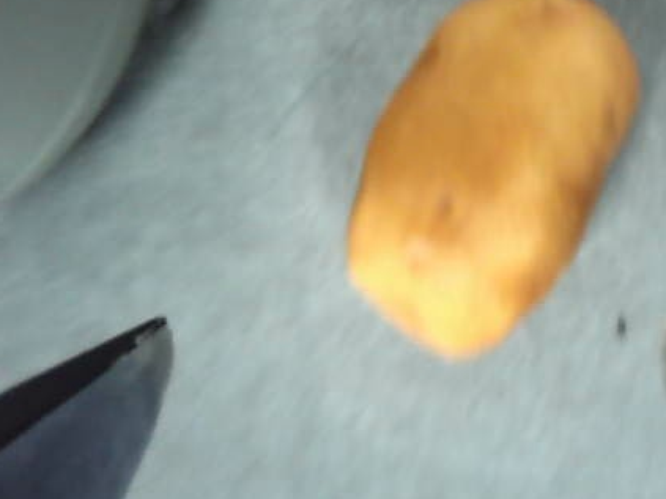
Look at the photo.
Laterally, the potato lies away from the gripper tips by 15 millimetres to the right.
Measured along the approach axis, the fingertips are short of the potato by 39 millimetres.
